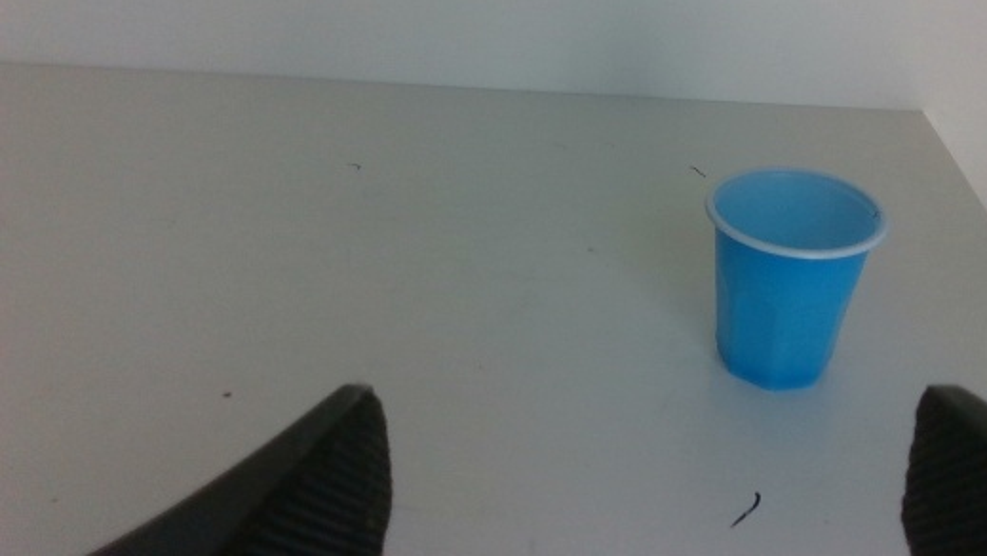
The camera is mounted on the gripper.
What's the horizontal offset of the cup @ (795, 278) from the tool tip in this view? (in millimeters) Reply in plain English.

The sideways correction needed to align the end effector with the cup @ (795, 278) is 63 mm to the right.

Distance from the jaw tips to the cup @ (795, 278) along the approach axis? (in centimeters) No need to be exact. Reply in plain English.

To be level with the cup @ (795, 278), the gripper must still advance 20 cm.

